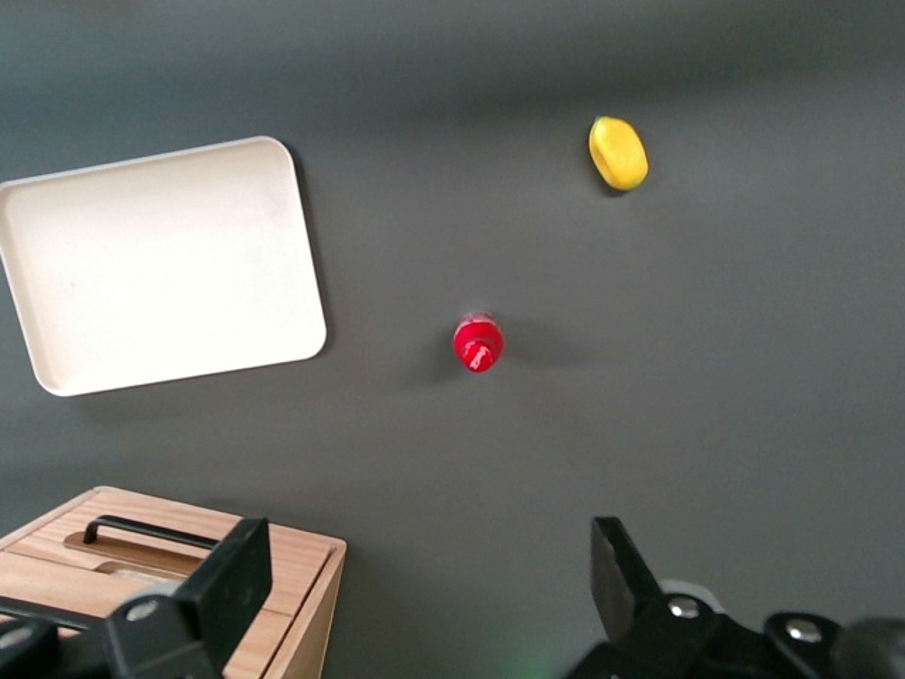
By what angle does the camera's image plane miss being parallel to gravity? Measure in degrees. 82
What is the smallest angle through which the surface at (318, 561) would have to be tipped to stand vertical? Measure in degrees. 1
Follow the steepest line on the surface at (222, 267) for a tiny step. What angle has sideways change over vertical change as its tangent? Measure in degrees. 90
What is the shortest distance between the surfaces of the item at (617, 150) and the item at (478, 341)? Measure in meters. 0.20
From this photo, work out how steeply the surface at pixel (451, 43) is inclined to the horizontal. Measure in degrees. 0
